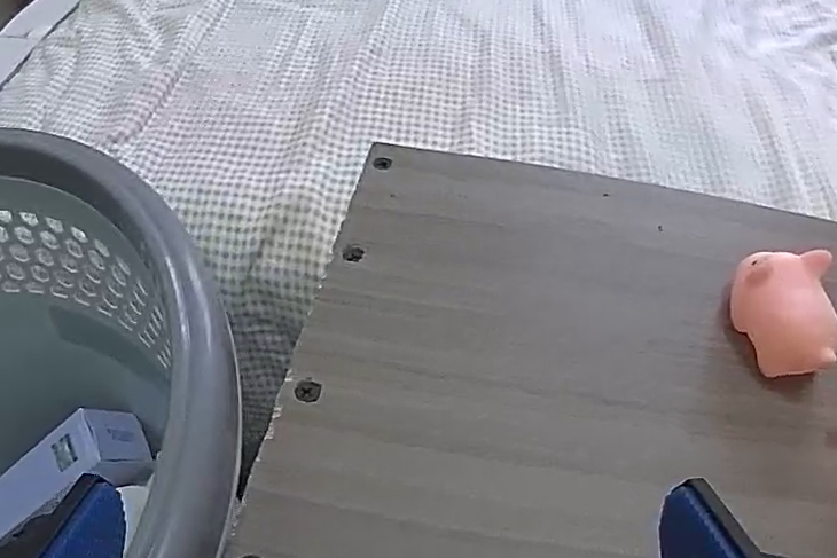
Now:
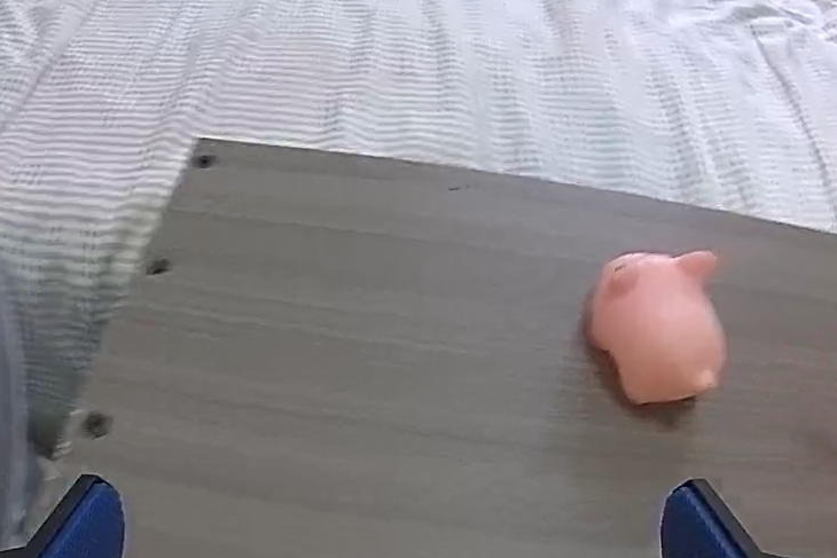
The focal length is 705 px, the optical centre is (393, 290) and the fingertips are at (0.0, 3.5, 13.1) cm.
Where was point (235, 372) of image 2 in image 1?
[433, 347]
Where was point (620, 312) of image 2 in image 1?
[756, 299]
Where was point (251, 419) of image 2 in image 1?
[450, 387]
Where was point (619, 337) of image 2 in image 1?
[756, 320]
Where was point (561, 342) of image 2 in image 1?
[704, 325]
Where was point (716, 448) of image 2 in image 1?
[831, 417]
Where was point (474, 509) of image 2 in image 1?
[645, 462]
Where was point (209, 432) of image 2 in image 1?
[413, 397]
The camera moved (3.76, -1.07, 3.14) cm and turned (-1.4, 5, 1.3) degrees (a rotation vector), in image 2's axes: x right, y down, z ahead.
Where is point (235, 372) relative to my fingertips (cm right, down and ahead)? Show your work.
Match in image 1: (433, 347)
Lens distortion: small
With the camera's turn undone = (433, 347) rotated by (1.4, -5, -1.3) degrees = (372, 329)
Parallax in x = 372 - 235 = 137 px
Pixels from centre = 372 - 393 = -21 px
Depth = (focal length * move right - pixels from centre * move ahead) / parallax = (705 * 3.76 - (-21) * 3.14) / 137 = (2650.8 - (-65.94)) / 137 = 2716.74 / 137 = 19.8 cm
Right of the camera ≈ -4.6 cm
Down from the camera ≈ 2.4 cm
From the fingertips = (right, down, depth) - fingertips = (-4.6, 2.4, 19.8) - (0.0, 3.5, 13.1) = (-4.6, -1.1, 6.7) cm
Would the fingertips close on that exact spot? no
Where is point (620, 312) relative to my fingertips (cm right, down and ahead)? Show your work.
Match in image 1: (756, 299)
Lens distortion: too large to triangulate
Depth by eye ≈ 18.6 cm
Right of the camera ≈ 6.2 cm
Down from the camera ≈ 0.6 cm
From the fingertips = (right, down, depth) - fingertips = (6.2, 0.6, 18.6) - (0.0, 3.5, 13.1) = (6.2, -2.9, 5.5) cm
Would the fingertips close on that exact spot? no
